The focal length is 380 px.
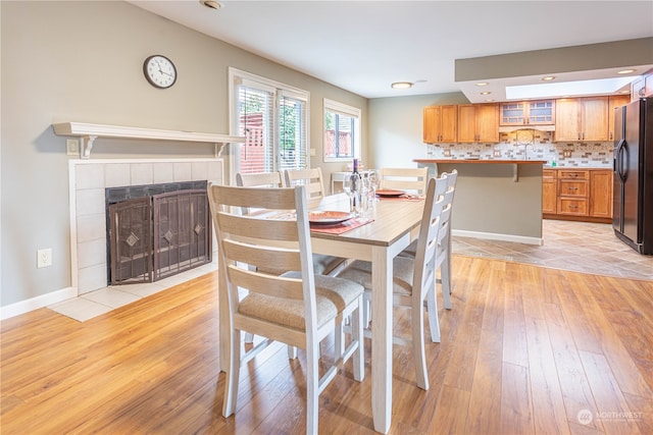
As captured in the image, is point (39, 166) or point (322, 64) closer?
point (39, 166)

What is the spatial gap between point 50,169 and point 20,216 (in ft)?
1.17

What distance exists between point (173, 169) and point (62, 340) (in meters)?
1.68

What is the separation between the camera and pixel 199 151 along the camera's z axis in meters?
3.67

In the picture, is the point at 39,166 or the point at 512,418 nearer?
the point at 512,418

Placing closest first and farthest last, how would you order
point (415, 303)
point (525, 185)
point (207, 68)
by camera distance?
point (415, 303) < point (207, 68) < point (525, 185)

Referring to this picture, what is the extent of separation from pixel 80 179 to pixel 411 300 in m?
2.47

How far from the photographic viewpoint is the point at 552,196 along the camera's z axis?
653 cm

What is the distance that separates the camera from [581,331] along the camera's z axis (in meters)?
2.28

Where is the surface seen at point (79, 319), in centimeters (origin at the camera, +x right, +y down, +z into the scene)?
(-158, 65, 242)

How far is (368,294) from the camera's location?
2020 millimetres

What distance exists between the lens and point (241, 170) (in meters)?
4.21

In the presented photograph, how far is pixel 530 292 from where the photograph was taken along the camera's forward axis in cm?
298

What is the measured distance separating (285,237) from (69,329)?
1850 mm

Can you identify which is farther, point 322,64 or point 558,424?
point 322,64

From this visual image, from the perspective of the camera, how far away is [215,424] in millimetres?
1490

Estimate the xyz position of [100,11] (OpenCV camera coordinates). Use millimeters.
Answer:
(-1670, -1523, 2801)

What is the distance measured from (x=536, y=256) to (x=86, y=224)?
430 cm

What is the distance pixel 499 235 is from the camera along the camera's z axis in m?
4.89

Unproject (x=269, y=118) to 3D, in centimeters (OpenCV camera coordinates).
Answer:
(-69, -120, 460)

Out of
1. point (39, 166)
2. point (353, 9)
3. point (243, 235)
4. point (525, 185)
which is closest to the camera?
point (243, 235)

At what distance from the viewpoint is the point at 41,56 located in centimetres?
250

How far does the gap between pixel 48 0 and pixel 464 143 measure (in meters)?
6.22
